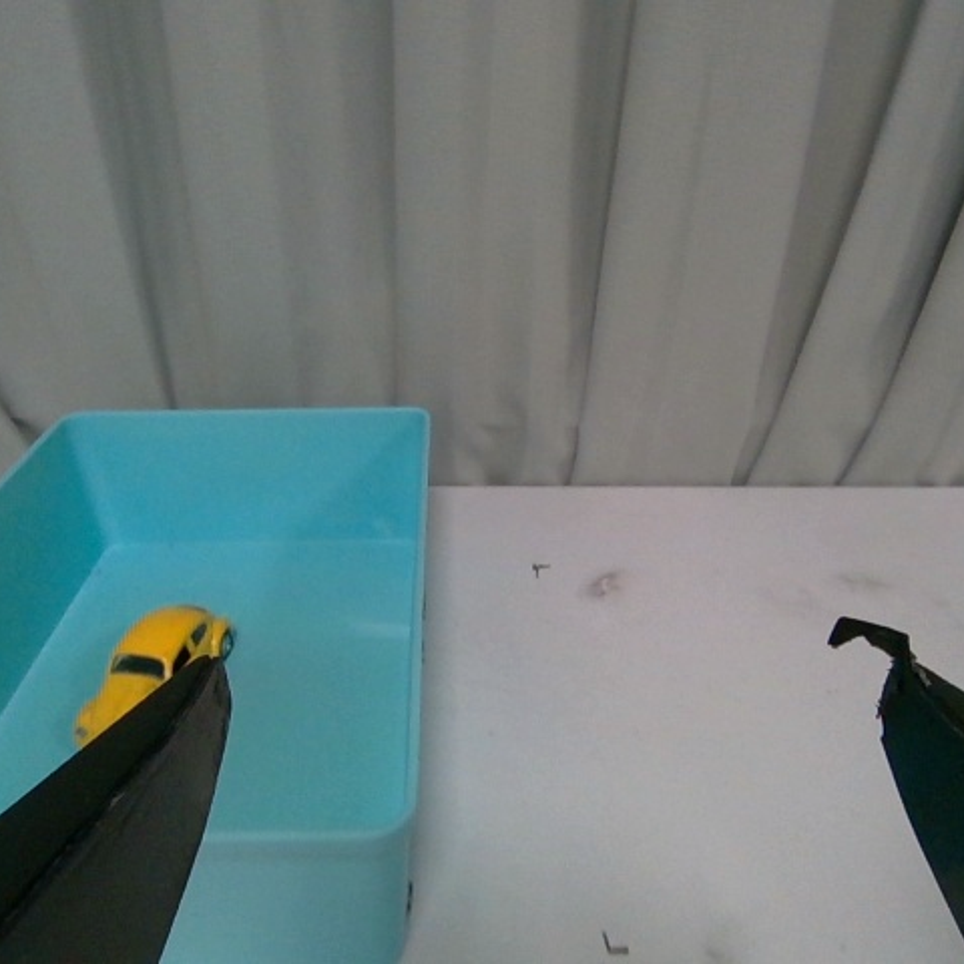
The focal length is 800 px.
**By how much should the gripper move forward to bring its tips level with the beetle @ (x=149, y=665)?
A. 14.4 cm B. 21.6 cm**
B

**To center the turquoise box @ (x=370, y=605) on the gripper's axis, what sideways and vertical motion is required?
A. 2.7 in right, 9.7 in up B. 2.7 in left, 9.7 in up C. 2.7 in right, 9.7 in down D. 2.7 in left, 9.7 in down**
D

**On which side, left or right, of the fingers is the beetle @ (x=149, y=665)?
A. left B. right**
A

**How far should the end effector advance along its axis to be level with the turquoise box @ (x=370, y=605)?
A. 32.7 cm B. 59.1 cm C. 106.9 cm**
A

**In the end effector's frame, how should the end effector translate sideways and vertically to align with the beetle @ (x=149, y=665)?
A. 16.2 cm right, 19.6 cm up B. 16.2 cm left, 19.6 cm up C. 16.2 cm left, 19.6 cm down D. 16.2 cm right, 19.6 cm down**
C

